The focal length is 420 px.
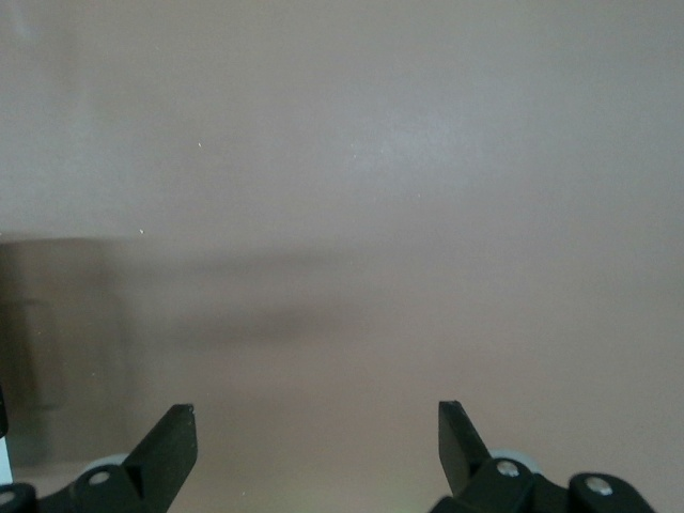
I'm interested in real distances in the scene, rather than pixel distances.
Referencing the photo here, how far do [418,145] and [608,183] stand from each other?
0.271 meters

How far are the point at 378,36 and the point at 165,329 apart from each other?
1.684 ft

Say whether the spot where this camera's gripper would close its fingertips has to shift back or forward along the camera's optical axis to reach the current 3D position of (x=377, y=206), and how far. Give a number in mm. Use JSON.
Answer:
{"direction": "forward", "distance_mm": 420}

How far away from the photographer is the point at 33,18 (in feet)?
1.795

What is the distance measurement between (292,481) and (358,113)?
1.858 feet

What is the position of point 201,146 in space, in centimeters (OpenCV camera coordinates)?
(-19.9, -15.5, 57.4)

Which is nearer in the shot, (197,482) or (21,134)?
(21,134)

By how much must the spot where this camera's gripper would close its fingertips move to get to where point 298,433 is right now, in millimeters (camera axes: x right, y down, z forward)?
(-60, 211, 473)

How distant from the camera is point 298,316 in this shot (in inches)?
23.99

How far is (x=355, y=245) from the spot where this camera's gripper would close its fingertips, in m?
0.436

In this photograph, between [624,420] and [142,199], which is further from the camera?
[624,420]

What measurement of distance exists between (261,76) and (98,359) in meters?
0.481

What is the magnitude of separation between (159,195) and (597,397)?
0.713 meters

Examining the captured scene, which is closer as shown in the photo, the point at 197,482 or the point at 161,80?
the point at 161,80

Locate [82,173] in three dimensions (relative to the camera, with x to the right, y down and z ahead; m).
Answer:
(-0.370, -0.120, 0.580)

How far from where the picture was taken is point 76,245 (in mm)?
595

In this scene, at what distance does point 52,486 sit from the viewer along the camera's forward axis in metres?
0.651

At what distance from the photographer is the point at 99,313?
0.610 meters

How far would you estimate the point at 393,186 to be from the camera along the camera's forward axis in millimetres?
579

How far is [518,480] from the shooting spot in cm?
10.0

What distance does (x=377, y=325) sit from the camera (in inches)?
24.00

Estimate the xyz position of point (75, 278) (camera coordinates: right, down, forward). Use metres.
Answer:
(-0.396, 0.030, 0.603)

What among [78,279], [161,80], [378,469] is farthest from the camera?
[378,469]

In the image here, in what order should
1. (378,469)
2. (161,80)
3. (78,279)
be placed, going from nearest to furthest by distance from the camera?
(161,80) < (78,279) < (378,469)

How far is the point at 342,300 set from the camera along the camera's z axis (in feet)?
1.984

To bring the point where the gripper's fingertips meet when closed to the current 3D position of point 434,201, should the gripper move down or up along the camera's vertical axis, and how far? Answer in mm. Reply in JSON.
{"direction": "up", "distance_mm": 139}

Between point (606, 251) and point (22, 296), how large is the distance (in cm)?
85.3
